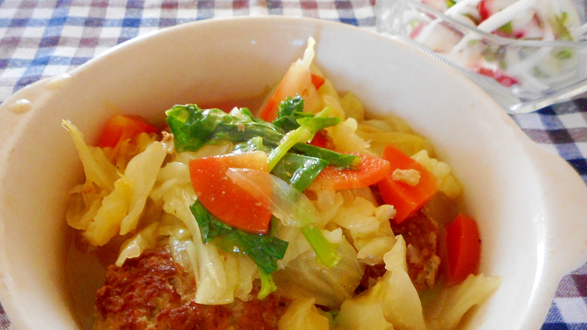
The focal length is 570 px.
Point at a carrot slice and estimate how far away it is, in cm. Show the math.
Pixel: (353, 176)
Edges: (310, 185), (390, 165)
Size in pixels = √((390 - 310)² + (185 - 165)²) = 82 px
Actual size ≈ 2.7 cm
Depth = focal length × actual size / size in pixels = 570 × 2.7 / 82 = 18.8 cm
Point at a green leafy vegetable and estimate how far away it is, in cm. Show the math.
Pixel: (238, 132)
Edges: (166, 119), (358, 158)
Size in pixels = √((358 - 166)² + (158 - 119)²) = 196 px
Actual size ≈ 6.6 cm
Depth = focal length × actual size / size in pixels = 570 × 6.6 / 196 = 19.2 cm
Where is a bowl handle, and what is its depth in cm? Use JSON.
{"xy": [9, 124], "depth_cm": 18.0}
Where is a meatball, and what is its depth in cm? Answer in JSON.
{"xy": [180, 328], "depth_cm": 16.9}
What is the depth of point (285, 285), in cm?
18.9
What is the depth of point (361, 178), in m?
0.19
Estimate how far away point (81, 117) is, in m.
0.20
